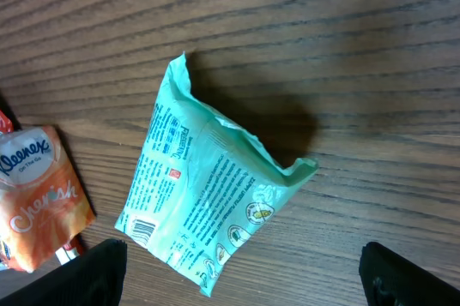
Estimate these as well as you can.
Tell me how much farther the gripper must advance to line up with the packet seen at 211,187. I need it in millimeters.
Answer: ~38 mm
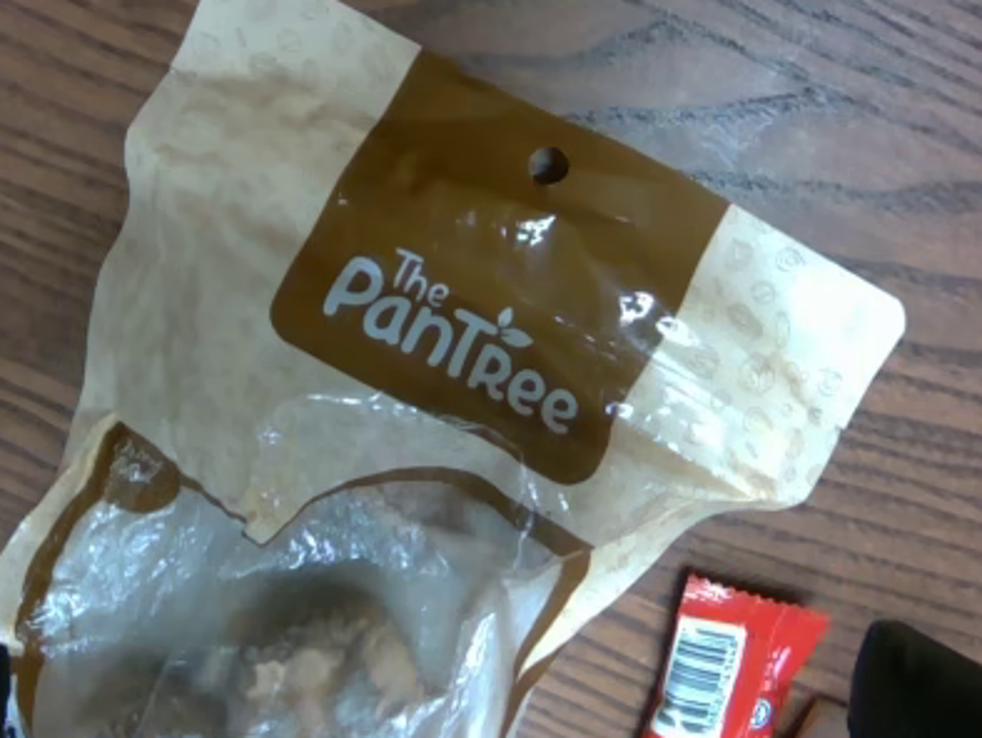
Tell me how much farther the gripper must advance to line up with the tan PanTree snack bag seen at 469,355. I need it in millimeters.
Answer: ~70 mm
